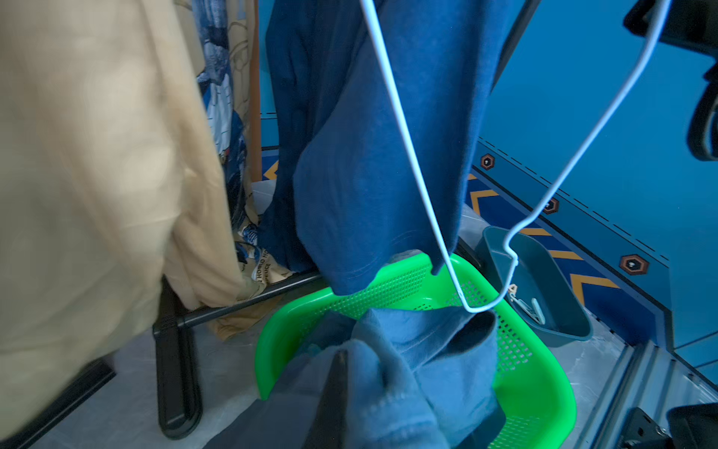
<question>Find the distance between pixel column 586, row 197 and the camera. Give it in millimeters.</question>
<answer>The camera sees pixel column 586, row 197 at a depth of 599 mm.</answer>
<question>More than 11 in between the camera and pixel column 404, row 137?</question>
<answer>no</answer>
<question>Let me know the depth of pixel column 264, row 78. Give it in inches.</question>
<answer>Looking through the camera, pixel column 264, row 78 is about 19.7 in away.</answer>
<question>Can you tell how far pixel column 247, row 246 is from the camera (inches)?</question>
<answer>The estimated depth of pixel column 247, row 246 from the camera is 17.2 in.</answer>
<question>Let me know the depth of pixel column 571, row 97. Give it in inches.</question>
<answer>Along the camera's viewing axis, pixel column 571, row 97 is 22.9 in out.</answer>
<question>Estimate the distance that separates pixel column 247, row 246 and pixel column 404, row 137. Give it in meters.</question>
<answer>Taking depth into account, pixel column 247, row 246 and pixel column 404, row 137 are 0.376 m apart.</answer>
